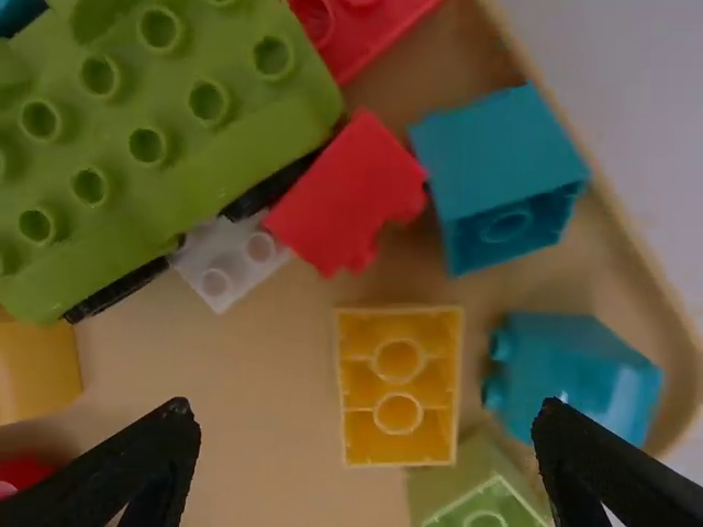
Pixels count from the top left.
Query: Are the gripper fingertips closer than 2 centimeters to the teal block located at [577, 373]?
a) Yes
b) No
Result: b) No
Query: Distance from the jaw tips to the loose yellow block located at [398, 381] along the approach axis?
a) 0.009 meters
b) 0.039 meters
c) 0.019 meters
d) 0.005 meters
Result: c) 0.019 meters
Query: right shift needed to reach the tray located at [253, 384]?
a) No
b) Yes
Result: a) No
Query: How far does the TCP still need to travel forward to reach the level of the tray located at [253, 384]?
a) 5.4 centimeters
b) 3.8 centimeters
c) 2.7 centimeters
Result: b) 3.8 centimeters
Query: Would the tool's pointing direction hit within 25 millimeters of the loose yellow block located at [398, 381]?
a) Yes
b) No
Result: a) Yes
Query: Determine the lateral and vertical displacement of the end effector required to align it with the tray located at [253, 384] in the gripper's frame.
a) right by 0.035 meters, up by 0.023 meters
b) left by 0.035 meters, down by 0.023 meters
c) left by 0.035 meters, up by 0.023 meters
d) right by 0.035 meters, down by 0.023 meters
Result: b) left by 0.035 meters, down by 0.023 meters
